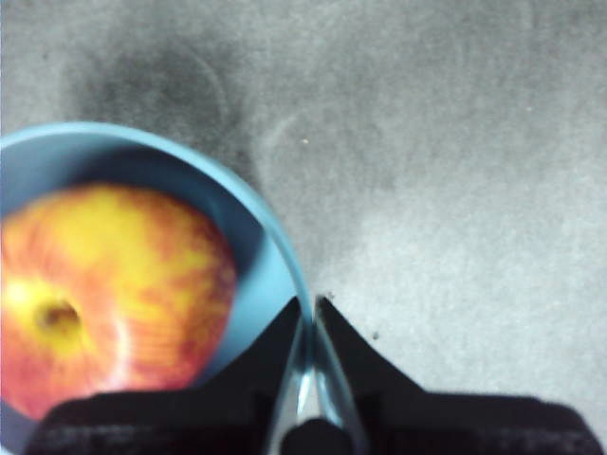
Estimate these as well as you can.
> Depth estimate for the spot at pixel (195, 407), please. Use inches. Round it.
Its depth is about 2 inches.
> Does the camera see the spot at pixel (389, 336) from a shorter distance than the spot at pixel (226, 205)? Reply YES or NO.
NO
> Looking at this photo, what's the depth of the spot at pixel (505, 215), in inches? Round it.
The camera is 6 inches from the spot at pixel (505, 215).
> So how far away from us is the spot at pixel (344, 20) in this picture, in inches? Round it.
It's about 6 inches away.
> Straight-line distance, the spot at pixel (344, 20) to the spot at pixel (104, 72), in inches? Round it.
4 inches
